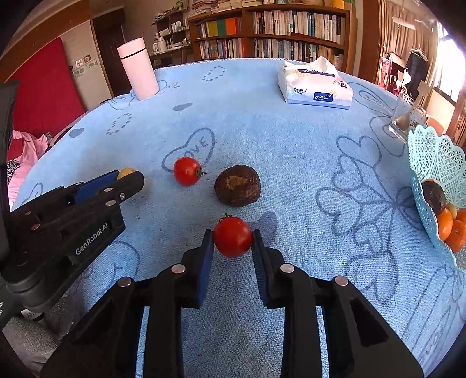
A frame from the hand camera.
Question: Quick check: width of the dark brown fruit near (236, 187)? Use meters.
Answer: Roughly 0.039 m.

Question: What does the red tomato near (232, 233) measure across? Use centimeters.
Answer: Roughly 2.4 cm.

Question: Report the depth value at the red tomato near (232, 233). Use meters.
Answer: Roughly 0.110 m.

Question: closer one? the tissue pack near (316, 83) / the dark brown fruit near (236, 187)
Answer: The dark brown fruit.

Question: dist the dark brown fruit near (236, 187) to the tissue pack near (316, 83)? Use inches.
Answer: Roughly 9.1 in.

